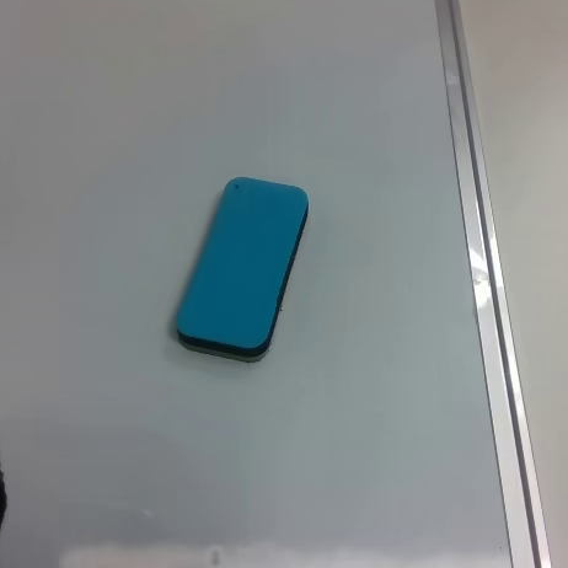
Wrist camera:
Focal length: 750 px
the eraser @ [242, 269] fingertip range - 11.3 inches
